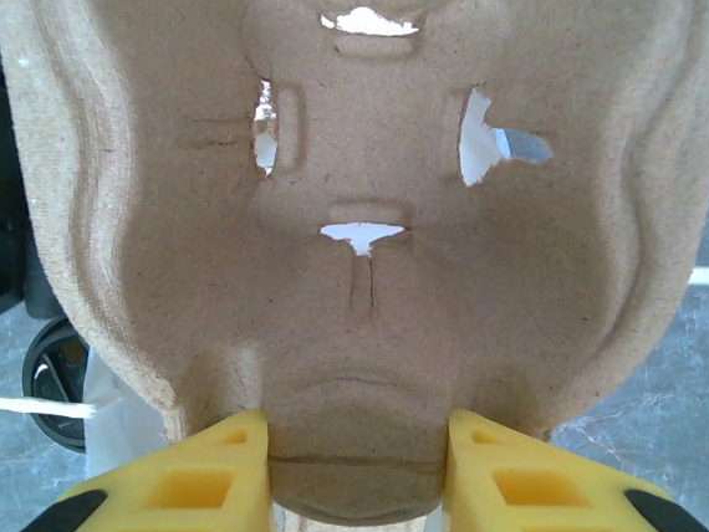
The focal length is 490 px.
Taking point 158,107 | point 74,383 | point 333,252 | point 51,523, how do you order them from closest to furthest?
point 51,523 < point 158,107 < point 333,252 < point 74,383

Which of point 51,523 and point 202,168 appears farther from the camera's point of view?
point 202,168

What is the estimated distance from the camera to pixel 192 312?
9.4cm

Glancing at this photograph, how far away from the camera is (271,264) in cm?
10.4

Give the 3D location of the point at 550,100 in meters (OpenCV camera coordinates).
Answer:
(0.034, -0.029, 0.082)

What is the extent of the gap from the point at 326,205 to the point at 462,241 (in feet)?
0.10

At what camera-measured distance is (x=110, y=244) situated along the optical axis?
0.257 ft

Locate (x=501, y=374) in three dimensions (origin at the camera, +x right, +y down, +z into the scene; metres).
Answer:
(0.028, 0.020, 0.091)

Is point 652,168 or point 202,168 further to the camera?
point 202,168

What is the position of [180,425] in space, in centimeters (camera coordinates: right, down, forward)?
(-3.2, 2.9, 9.0)

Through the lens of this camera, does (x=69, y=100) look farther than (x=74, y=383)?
No

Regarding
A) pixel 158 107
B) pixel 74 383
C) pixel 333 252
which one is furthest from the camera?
pixel 74 383

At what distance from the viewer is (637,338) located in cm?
7.9

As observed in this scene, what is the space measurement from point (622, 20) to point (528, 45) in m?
0.02

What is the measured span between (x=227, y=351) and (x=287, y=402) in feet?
0.06

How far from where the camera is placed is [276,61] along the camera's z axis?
0.09 metres

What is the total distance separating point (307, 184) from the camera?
10.5 cm

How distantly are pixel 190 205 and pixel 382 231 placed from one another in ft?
0.13

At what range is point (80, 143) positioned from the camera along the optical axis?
0.07m

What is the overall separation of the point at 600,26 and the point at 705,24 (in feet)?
0.05

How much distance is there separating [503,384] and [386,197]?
46mm

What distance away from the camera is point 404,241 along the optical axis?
0.11m

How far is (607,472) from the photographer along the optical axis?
6.9 cm
